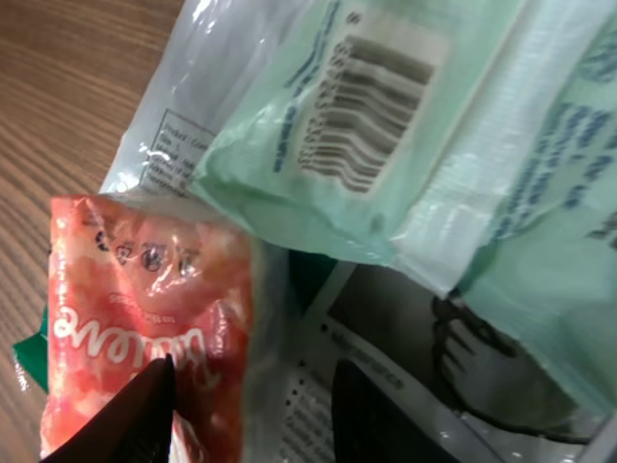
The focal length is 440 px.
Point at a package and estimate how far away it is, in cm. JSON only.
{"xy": [159, 287], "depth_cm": 8.9}
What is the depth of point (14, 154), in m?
0.179
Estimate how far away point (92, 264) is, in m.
0.096
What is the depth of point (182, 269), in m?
0.086
